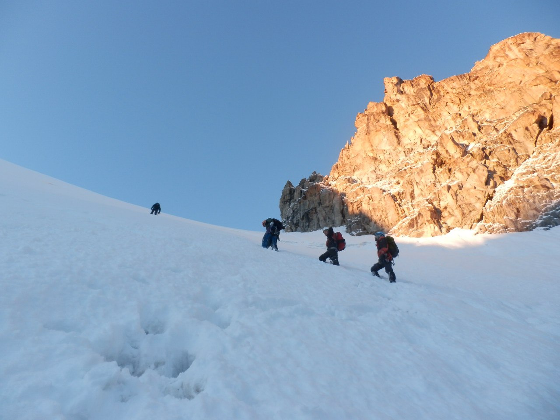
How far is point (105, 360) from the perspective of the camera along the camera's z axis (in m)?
3.46

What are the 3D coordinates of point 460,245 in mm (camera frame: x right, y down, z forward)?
(19868, 3868, 30094)

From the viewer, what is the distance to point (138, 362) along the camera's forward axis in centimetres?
366

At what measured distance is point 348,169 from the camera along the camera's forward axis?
6781 centimetres

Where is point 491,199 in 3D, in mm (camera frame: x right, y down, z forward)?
(28961, -1471, 37594)

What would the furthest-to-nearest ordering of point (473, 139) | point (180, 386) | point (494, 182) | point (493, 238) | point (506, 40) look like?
point (506, 40) → point (473, 139) → point (494, 182) → point (493, 238) → point (180, 386)

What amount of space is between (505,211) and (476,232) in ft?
12.8

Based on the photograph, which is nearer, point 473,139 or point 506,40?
point 473,139

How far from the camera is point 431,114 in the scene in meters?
61.7

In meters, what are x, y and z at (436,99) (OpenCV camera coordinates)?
(35.78, -25.27, 62.69)

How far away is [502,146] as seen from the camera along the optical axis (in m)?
42.1

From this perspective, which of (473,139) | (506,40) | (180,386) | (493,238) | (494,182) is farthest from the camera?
(506,40)

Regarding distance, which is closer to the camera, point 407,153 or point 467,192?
point 467,192

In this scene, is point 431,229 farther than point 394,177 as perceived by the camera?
No

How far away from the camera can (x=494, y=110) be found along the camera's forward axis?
164 ft

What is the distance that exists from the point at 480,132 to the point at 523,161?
10.9 m

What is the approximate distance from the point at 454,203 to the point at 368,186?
795 inches

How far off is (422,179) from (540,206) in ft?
60.7

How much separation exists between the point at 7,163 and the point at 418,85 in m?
81.4

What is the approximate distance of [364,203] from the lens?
53.2 metres

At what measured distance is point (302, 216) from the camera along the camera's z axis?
63.4 metres

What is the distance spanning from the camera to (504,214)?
3253 cm

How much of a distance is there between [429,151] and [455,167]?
910cm
